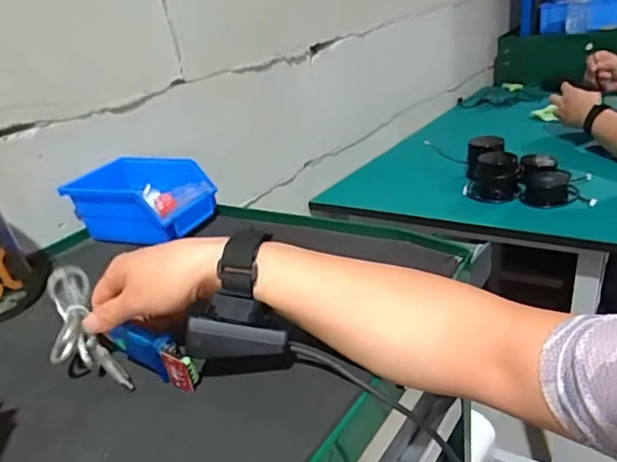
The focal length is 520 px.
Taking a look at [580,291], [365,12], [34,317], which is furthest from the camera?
[365,12]

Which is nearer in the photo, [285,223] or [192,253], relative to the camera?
[192,253]

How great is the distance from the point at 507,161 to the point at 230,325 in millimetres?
703

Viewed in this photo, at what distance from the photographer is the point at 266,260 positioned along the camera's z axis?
37.5 centimetres

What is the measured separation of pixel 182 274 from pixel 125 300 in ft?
0.170

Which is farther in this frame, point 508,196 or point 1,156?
point 508,196

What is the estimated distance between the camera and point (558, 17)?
5.174ft

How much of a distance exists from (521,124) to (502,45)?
489 millimetres

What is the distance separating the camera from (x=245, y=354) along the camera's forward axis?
14.49 inches

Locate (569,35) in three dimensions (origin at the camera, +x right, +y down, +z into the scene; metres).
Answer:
(0.764, -0.558, 1.538)

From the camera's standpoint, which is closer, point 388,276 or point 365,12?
point 388,276

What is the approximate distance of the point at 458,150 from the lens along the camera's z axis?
1.084 m

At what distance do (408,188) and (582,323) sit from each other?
726 millimetres

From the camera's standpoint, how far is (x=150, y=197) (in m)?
0.716

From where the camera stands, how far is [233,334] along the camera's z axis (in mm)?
368

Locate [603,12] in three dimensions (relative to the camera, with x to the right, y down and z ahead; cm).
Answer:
(86.0, -62.3, 153.6)

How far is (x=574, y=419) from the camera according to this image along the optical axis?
0.929 ft

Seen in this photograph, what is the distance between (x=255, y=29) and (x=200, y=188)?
65.0 cm

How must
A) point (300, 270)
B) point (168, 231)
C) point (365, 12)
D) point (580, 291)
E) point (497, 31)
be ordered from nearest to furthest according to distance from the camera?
1. point (300, 270)
2. point (168, 231)
3. point (580, 291)
4. point (365, 12)
5. point (497, 31)

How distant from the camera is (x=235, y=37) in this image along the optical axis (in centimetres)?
121.1

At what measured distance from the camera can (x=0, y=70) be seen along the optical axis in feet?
2.108

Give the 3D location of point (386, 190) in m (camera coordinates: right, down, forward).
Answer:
(0.156, -0.073, 1.025)

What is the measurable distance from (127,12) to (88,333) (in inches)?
19.25
